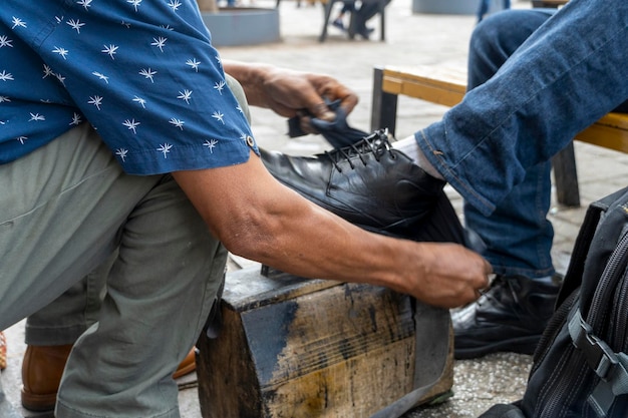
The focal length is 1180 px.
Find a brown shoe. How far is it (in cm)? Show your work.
Position in the image: (51, 372)
Opposite edges: (23, 378), (194, 360)
Span in the image = sqrt((194 - 23)^2 + (378 - 360)^2) = 172 px
Actual span ≈ 25.1 cm
Distance from the camera = focal length * actual span / span in the image = 1180 * 25.1 / 172 = 172.2 cm
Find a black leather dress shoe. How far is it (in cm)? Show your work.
Position in the image: (365, 186)
Opposite edges: (263, 158), (451, 209)
Span in the image = sqrt((451 - 263)^2 + (209 - 158)^2) = 195 px
Actual span ≈ 26.9 cm
Distance from the camera = focal length * actual span / span in the image = 1180 * 26.9 / 195 = 162.8 cm
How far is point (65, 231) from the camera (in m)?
1.397
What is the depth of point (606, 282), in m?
1.389
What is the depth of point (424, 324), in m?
1.638
